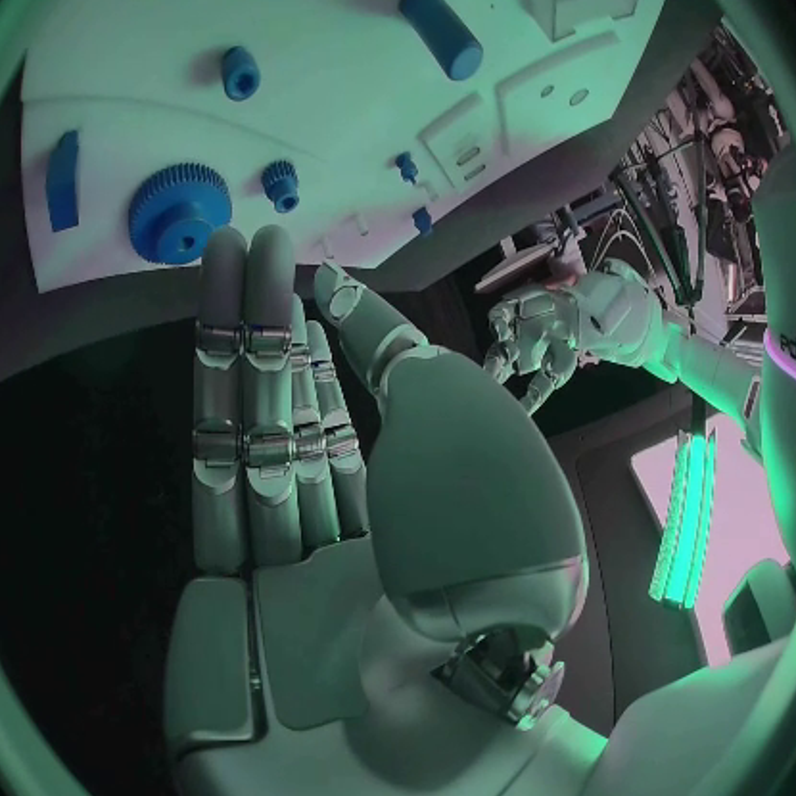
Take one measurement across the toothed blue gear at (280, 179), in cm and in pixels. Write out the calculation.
Physical size: about 2.6 cm
Opposite edges: (280, 162), (280, 211)
Apparent size = 211 - 162 = 49 px
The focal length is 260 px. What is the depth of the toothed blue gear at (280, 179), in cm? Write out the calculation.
Depth = focal length * physical size / apparent size = 260 * 2.6 / 49 = 13.8 cm
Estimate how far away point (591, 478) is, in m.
1.914
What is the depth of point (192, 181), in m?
0.093
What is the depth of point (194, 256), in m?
0.122
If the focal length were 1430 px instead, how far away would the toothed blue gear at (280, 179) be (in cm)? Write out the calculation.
Depth = focal length * physical size / apparent size = 1430 * 2.6 / 49 = 75.9 cm
